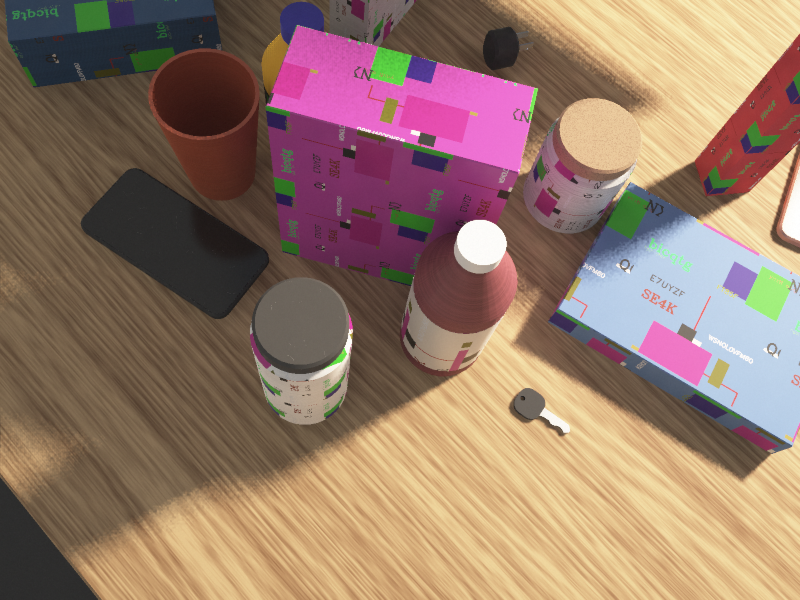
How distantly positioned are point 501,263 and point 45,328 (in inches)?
14.14

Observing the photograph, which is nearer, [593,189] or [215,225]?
[593,189]

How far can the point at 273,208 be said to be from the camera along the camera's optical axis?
0.670 meters

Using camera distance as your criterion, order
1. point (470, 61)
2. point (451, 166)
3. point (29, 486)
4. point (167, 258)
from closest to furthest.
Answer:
point (451, 166), point (29, 486), point (167, 258), point (470, 61)

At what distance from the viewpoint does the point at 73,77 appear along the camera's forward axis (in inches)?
27.17

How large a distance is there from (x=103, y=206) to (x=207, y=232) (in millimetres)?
87

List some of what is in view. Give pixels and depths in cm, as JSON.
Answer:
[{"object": "cup", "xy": [209, 109], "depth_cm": 64.2}, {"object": "jar", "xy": [302, 349], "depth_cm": 47.2}]

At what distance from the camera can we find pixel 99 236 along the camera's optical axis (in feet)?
2.092

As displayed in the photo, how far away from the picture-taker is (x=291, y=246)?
0.640 meters

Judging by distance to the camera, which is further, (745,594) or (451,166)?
(745,594)

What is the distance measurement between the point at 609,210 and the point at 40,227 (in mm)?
478

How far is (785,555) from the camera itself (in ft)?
1.978

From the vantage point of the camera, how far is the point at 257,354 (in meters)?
0.488

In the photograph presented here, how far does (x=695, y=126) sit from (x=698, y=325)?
214mm

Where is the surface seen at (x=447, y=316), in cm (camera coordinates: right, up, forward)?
(3.1, -1.1, 51.4)

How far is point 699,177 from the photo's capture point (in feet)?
2.358

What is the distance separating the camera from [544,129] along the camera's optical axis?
28.45 inches

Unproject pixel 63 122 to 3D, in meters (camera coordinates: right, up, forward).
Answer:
(-0.288, 0.152, 0.681)
